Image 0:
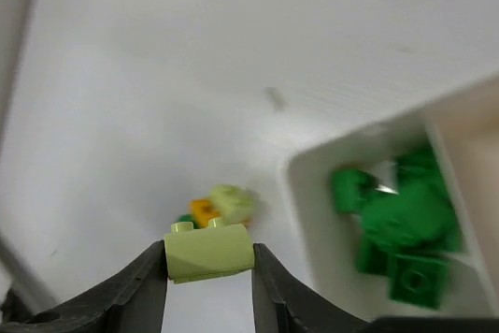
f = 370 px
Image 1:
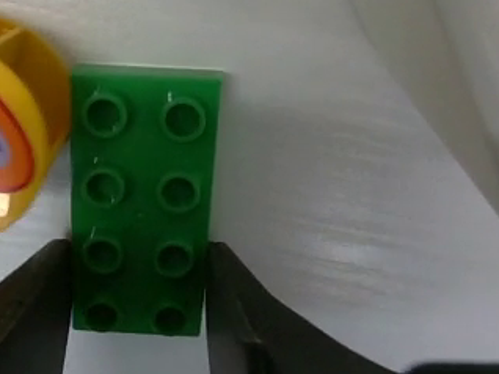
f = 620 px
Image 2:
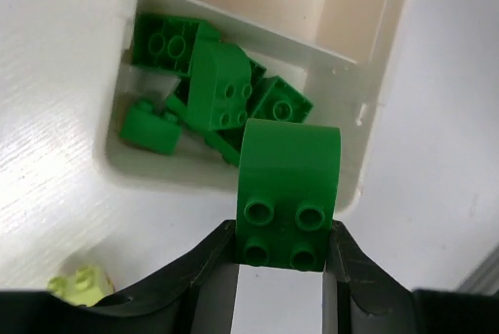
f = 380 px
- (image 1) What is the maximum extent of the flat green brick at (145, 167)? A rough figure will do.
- Roughly 6 cm
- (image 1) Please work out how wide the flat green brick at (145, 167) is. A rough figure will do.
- Roughly 3 cm
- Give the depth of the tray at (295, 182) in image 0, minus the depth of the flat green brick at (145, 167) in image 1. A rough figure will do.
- 13 cm
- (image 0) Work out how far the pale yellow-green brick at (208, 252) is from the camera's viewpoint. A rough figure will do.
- Roughly 13 cm
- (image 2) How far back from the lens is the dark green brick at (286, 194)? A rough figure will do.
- Roughly 12 cm
